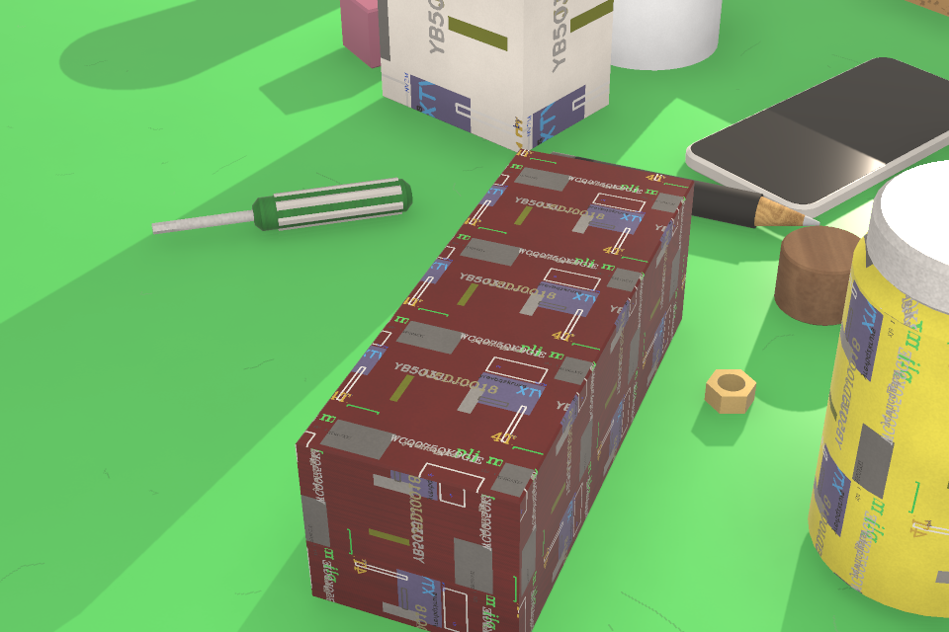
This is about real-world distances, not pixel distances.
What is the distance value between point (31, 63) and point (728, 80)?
373 millimetres

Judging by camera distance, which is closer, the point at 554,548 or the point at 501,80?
the point at 554,548

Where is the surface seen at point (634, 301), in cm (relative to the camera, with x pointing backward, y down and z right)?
(-47.5, -0.5, 5.3)

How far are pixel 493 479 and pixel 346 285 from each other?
21.0 centimetres

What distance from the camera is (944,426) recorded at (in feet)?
1.284

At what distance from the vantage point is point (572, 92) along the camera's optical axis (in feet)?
2.261

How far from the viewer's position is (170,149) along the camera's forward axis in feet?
2.254

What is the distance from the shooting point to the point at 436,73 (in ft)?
2.273

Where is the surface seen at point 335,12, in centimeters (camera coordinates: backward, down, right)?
(-81.6, -17.5, -8.0)

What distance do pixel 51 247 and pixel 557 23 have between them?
24.9cm

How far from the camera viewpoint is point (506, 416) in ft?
1.378

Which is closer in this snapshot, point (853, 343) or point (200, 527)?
point (853, 343)

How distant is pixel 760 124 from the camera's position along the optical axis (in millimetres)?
683

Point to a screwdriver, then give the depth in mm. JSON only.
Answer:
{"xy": [310, 207], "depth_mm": 619}

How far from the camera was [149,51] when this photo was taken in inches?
30.55

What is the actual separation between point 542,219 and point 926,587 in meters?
0.181

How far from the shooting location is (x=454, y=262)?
1.598 ft

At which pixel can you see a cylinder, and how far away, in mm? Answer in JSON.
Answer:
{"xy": [815, 274], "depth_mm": 550}

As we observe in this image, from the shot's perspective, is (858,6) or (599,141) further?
(858,6)
